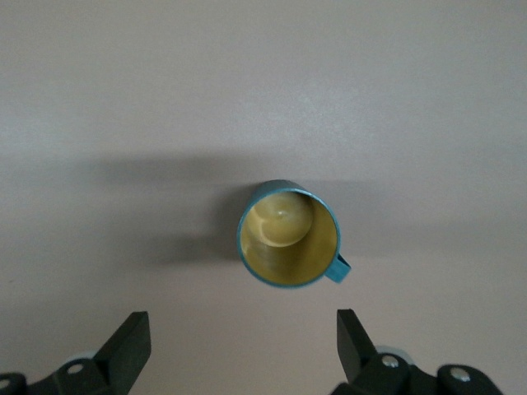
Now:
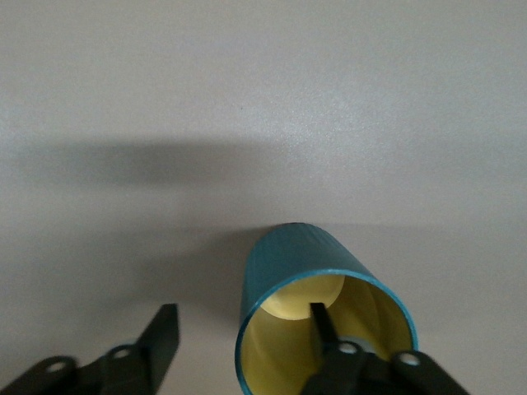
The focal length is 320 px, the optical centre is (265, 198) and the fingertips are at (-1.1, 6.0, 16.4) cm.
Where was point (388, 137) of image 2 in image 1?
[338, 121]
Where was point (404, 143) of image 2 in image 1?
[350, 124]
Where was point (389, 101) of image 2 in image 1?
[338, 96]
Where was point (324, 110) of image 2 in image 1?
[295, 104]
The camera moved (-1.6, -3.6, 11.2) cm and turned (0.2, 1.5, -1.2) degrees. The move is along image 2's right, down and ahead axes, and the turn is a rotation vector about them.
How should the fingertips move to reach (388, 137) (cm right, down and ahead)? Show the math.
Match in image 1: (338, 121)
Lens distortion: small
Without the rotation = (338, 121) rotated by (-0.2, -1.5, 1.2) degrees = (331, 124)
Parallax in x = 331 - 388 = -57 px
Pixels from centre = 331 - 265 = 66 px
Depth = (focal length · move right - pixels from centre · move ahead) / parallax = (320 · (-1.6) - 66 · 11.2) / (-57) = (-512 - 739.2) / (-57) = -1251.2 / (-57) = 22.0 cm
Right of the camera = (x - centre x) · depth / focal length = (388 - 265) · 22.0 / 320 = 8.5 cm
Down from the camera = (y - centre y) · depth / focal length = (137 - 198) · 22.0 / 320 = -4.2 cm
Offset = (right, down, depth) - fingertips = (8.5, -4.2, 22.0) - (-1.1, 6.0, 16.4) = (9.6, -10.2, 5.6) cm
If I closed now, would that point be between the fingertips? no
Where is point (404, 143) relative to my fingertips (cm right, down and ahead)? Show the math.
Match in image 1: (350, 124)
Lens distortion: small
Without the rotation = (350, 124) rotated by (-0.2, -1.5, 1.2) degrees = (343, 127)
Parallax in x = 343 - 404 = -61 px
Pixels from centre = 343 - 265 = 78 px
Depth = (focal length · move right - pixels from centre · move ahead) / parallax = (320 · (-1.6) - 78 · 11.2) / (-61) = (-512 - 873.6) / (-61) = -1385.6 / (-61) = 22.7 cm
Right of the camera = (x - centre x) · depth / focal length = (404 - 265) · 22.7 / 320 = 9.9 cm
Down from the camera = (y - centre y) · depth / focal length = (143 - 198) · 22.7 / 320 = -3.9 cm
Offset = (right, down, depth) - fingertips = (9.9, -3.9, 22.7) - (-1.1, 6.0, 16.4) = (11.0, -9.9, 6.3) cm
If I closed now, would that point be between the fingertips? no
